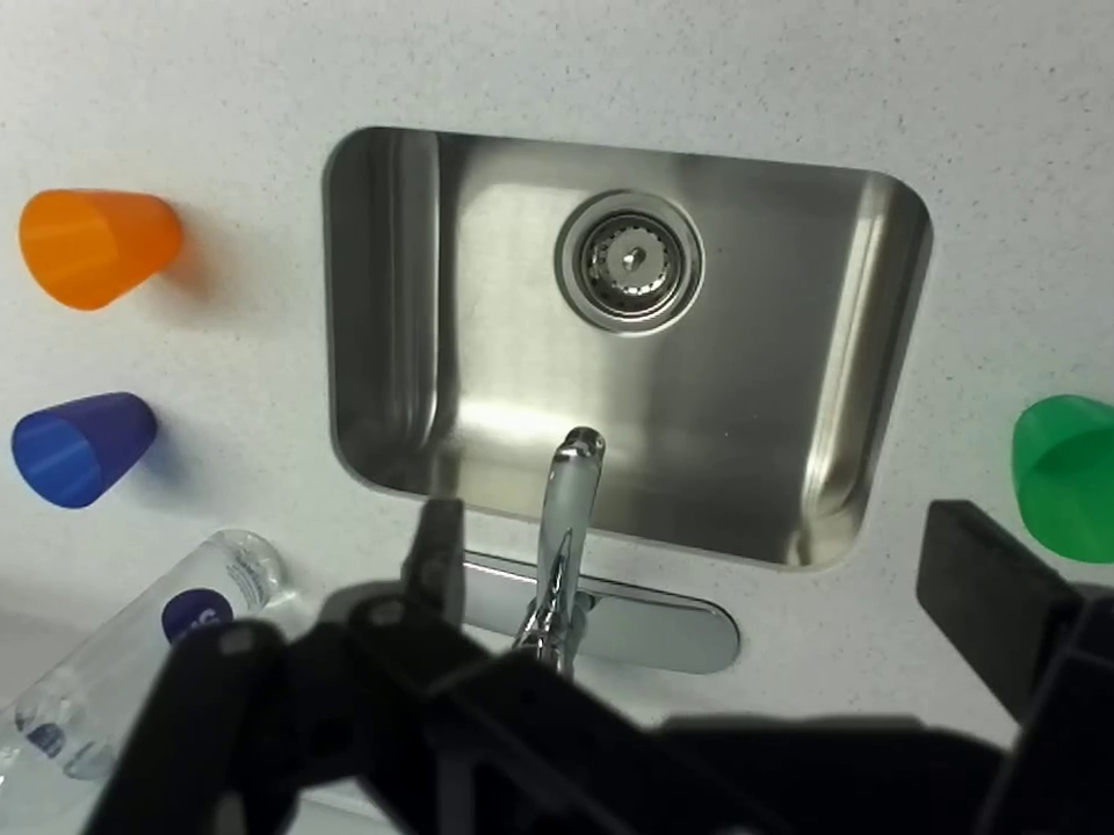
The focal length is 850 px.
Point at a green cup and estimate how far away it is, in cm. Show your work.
Position in the image: (1102, 478)
Opposite edges: (1106, 404), (1106, 563)
Apparent span = 563 - 404 = 159 px
Real span ~ 8.5 cm
Depth = focal length * real span / apparent span = 850 * 8.5 / 159 = 45.4 cm
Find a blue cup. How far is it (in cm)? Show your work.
Position in the image: (84, 448)
Opposite edges: (74, 400), (101, 496)
Apparent span = sqrt((101 - 74)**2 + (496 - 400)**2) = 100 px
Real span ~ 7.4 cm
Depth = focal length * real span / apparent span = 850 * 7.4 / 100 = 62.9 cm
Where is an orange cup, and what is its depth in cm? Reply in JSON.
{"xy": [98, 247], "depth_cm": 54.3}
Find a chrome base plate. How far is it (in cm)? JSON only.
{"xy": [662, 632], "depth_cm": 62.8}
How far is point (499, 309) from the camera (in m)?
0.728
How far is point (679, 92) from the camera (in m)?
0.486
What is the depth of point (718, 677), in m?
0.635
